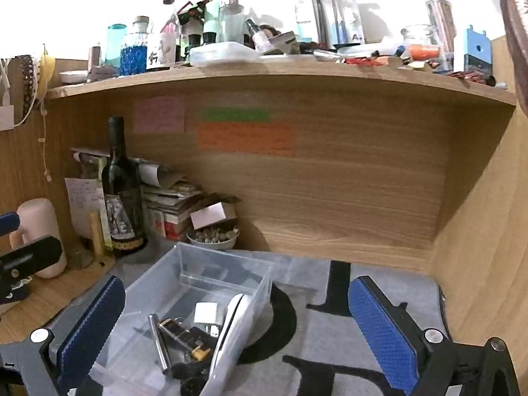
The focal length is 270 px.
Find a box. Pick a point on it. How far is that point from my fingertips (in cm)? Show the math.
Where the fingertips would meet: pixel (238, 279), depth ≈ 12.9 cm
Box: pixel (221, 211), depth ≈ 51.7 cm
Forward = object depth − fingertip depth = 51.7 − 12.9 = 38.8 cm
Right of the fingertips ≈ -2.9 cm
Down from the fingertips ≈ -2.4 cm
Straight-line distance = √(forward² + right² + down²) = √(38.8² + (-2.9)² + (-2.4)²) = 39.0 cm
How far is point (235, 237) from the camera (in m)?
0.534
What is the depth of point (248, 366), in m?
0.288
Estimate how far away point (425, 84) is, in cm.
21.3
